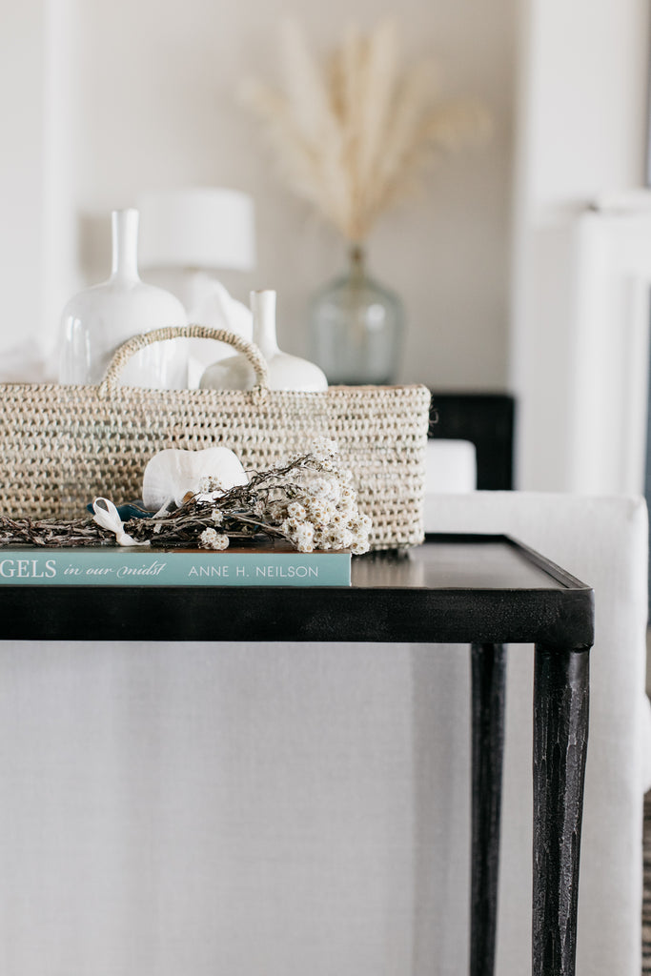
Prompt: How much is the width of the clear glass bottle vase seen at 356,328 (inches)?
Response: 11.4

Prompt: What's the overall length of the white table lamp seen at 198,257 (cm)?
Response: 50.9

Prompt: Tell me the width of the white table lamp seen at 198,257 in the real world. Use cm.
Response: 33.9

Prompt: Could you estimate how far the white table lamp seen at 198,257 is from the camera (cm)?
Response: 425.9

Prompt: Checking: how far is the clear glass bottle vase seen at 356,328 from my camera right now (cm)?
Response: 445.3

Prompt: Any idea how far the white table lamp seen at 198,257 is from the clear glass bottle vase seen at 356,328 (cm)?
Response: 54.1

